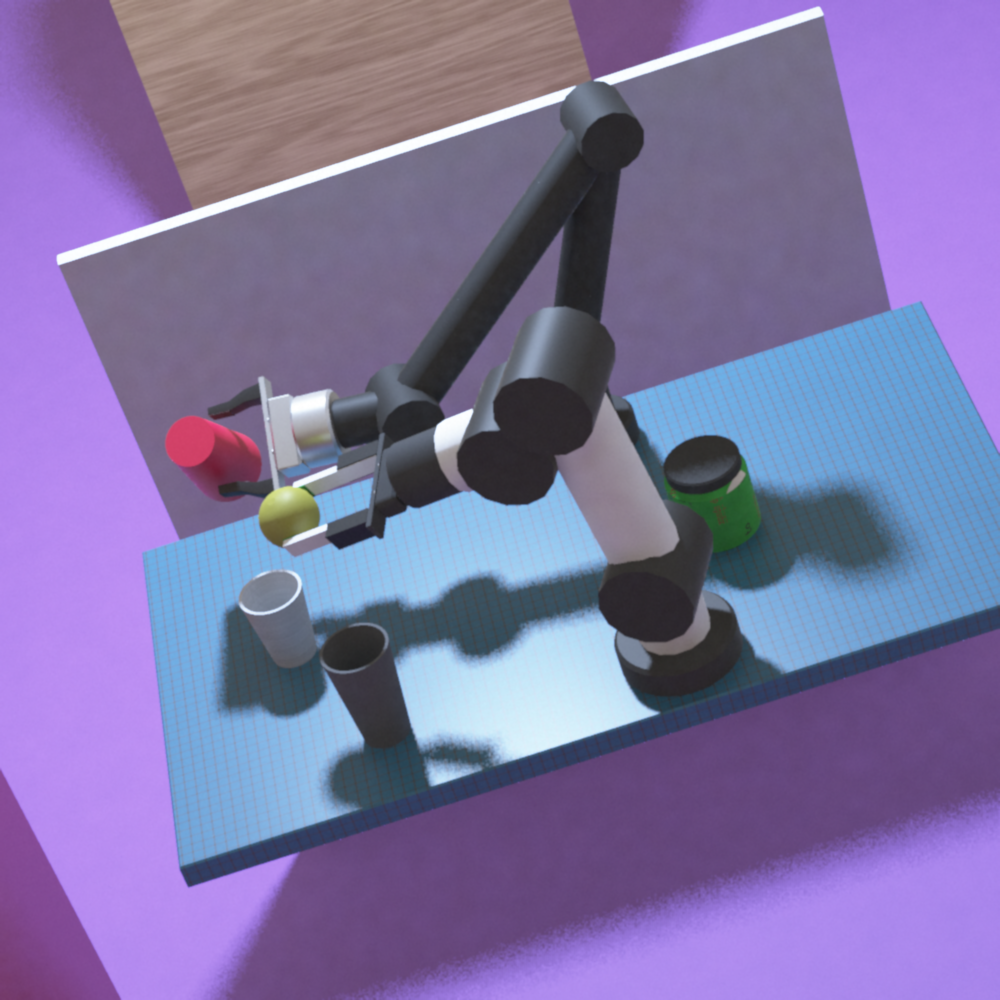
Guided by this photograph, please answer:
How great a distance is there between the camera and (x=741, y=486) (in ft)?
9.85

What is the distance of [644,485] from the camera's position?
2793mm

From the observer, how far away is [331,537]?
2872 millimetres

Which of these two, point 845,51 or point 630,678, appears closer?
point 630,678

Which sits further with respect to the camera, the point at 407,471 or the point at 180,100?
the point at 180,100

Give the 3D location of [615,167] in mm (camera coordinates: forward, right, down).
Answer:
(2997, 115, -331)

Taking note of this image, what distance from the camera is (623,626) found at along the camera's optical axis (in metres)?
2.86

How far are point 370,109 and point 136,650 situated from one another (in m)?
1.00

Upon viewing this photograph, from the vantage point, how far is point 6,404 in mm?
5021

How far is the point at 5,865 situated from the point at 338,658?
61.3 cm

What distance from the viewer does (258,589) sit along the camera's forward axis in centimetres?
307.5

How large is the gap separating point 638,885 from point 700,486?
96.5 centimetres

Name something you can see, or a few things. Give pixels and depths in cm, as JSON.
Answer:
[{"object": "jar", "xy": [714, 488], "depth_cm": 298.7}]

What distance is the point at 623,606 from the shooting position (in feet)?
9.32

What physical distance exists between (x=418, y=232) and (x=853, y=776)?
3.069ft

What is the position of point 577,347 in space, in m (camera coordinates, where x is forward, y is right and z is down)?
(2.709, 0.070, -0.137)

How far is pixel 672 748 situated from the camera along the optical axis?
13.057 feet

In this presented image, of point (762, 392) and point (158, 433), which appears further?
point (158, 433)
